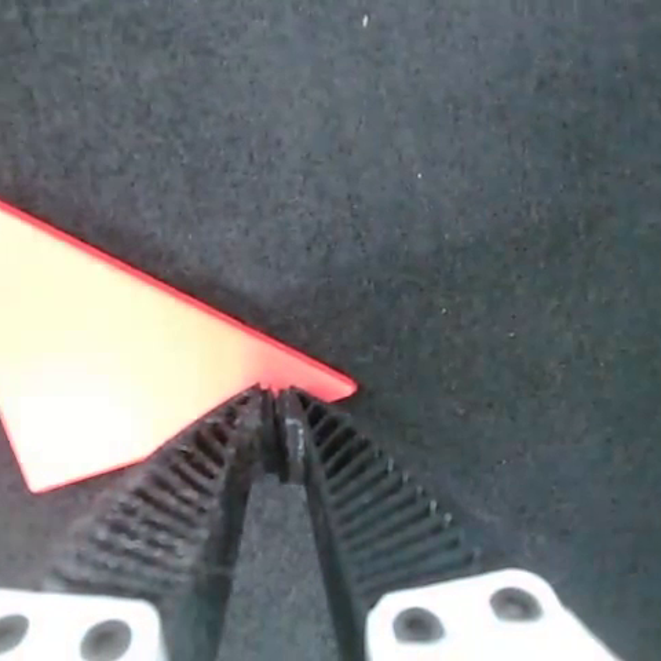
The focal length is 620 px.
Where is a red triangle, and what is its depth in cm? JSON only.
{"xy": [97, 364], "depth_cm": 12.4}
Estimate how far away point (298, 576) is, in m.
0.138
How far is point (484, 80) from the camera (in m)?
0.123
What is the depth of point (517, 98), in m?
0.124
